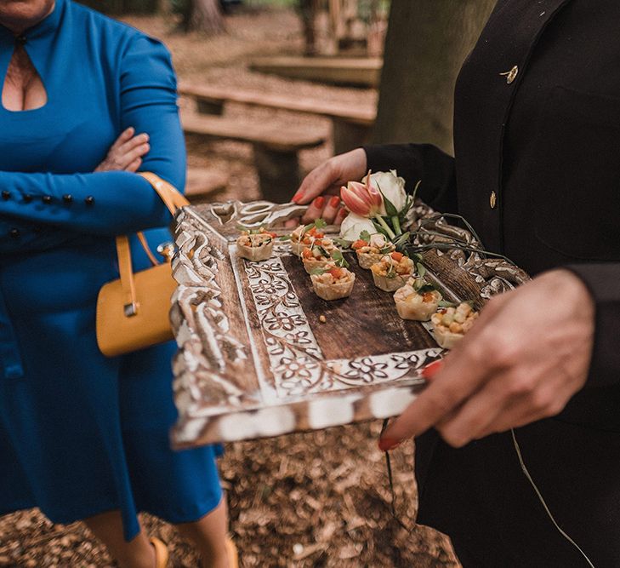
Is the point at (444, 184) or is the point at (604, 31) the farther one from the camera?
the point at (444, 184)
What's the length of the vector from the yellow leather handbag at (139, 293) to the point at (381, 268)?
approximately 0.42 metres
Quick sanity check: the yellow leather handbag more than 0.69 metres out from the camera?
yes
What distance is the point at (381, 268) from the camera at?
approximately 1.19 metres
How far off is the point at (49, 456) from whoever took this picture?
approximately 1.50 metres
